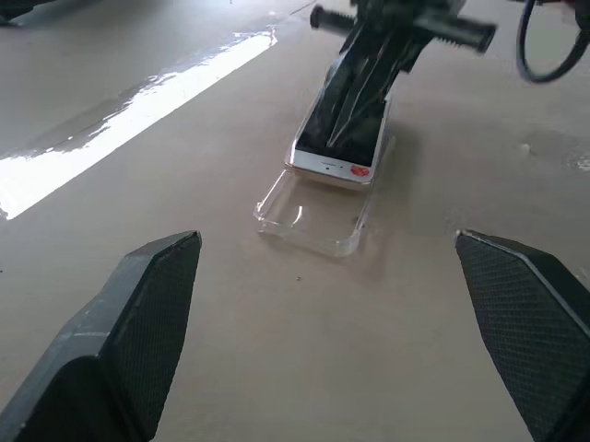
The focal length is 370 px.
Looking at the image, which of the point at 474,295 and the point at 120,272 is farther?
the point at 474,295

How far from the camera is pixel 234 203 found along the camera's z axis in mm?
215

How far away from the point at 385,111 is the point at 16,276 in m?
0.23

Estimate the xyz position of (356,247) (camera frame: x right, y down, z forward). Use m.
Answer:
(0.032, 0.013, 0.194)

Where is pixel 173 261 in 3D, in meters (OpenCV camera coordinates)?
(-0.027, 0.009, 0.081)

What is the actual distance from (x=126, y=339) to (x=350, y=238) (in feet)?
0.49

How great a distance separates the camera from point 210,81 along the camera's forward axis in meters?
0.32

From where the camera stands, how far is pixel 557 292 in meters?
0.06

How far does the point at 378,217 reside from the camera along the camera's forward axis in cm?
21.0

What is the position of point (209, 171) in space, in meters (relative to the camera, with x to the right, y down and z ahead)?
(-0.055, -0.032, 0.233)

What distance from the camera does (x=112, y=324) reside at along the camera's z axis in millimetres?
59

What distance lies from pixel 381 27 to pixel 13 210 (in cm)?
23.2

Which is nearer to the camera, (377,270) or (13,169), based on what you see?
(377,270)

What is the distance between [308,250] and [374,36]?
0.426 ft

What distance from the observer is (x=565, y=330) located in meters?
0.06

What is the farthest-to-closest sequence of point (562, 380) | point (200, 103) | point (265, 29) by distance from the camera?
1. point (265, 29)
2. point (200, 103)
3. point (562, 380)

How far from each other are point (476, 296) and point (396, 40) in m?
0.17

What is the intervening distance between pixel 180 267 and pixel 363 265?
119 millimetres

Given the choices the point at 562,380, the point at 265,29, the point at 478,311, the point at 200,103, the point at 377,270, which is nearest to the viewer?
the point at 562,380

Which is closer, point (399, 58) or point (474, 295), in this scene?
point (474, 295)

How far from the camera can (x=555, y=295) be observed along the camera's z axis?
0.06 metres

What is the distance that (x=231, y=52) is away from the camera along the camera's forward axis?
14.21 inches

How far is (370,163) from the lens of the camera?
0.707 ft
